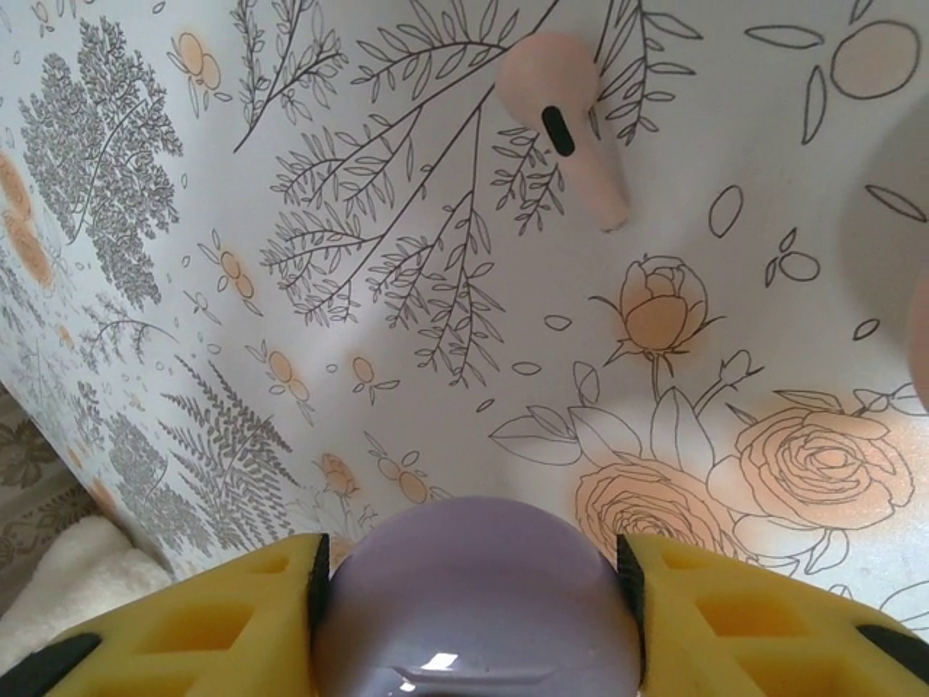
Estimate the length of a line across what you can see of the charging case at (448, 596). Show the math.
Actual size ~ 4.2 cm
Edge pixels: (331, 596), (621, 596)
Apparent size = 621 - 331 = 290 px
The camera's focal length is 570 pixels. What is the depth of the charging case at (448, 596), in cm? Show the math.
Depth = focal length * actual size / apparent size = 570 * 4.2 / 290 = 8.3 cm
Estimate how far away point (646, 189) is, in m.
0.10
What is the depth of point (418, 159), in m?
0.12
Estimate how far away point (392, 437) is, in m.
0.17
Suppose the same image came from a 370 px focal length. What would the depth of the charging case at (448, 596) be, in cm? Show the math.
Depth = focal length * actual size / apparent size = 370 * 4.2 / 290 = 5.4 cm
